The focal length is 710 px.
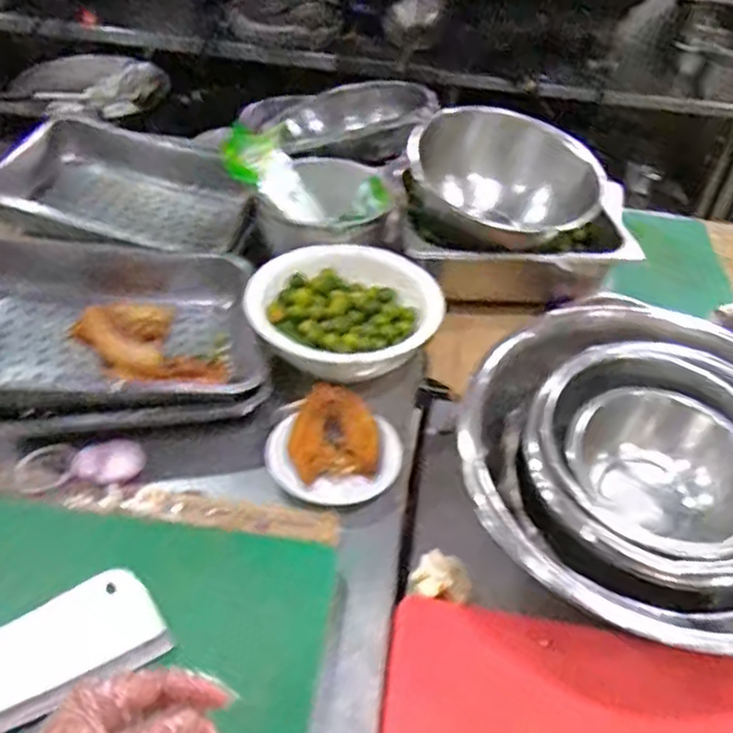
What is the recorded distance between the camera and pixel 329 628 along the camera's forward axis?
62.0cm

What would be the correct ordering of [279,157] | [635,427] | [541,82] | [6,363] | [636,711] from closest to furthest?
[636,711]
[635,427]
[6,363]
[279,157]
[541,82]

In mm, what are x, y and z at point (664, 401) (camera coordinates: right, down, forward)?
(282, 33, 671)

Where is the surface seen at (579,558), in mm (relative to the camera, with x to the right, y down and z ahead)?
(201, 181, 669)

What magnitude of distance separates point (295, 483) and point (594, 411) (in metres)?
0.309

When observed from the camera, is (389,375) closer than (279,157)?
Yes

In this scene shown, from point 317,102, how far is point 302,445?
0.831m

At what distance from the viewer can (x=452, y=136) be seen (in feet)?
3.398

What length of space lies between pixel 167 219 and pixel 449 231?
44.9 centimetres

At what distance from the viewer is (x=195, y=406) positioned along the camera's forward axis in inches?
29.80

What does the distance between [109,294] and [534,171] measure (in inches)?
24.33

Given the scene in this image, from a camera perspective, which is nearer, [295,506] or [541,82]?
[295,506]

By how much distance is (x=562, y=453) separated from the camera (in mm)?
685

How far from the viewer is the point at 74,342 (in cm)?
85.4

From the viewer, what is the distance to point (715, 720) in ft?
1.901

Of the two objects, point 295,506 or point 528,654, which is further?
point 295,506

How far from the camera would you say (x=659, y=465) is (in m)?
0.695

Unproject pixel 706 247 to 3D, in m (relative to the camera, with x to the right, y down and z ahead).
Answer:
(0.592, -0.207, 1.234)

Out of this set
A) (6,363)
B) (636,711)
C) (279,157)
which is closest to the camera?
(636,711)

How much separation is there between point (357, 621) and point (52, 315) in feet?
1.841

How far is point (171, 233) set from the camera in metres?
1.108

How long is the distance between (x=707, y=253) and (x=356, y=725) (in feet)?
3.274

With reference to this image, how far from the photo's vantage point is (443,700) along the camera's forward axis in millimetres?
587
